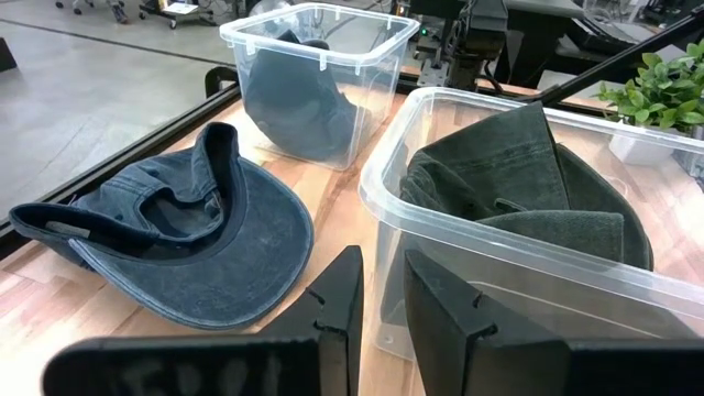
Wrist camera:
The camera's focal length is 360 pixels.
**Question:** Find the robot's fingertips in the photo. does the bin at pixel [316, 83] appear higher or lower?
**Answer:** Higher.

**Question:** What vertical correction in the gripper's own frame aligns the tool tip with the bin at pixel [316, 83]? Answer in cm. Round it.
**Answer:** Up 4 cm.

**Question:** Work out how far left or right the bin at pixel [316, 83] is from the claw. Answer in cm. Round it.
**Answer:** Left 5 cm.

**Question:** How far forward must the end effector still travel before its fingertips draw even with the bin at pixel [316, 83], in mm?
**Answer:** 319 mm.

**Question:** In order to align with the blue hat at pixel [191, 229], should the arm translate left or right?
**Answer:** Left.

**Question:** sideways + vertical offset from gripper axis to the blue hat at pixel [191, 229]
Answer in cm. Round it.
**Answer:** Left 17 cm and down 9 cm.

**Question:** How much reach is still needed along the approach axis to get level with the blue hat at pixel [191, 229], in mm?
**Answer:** 221 mm.

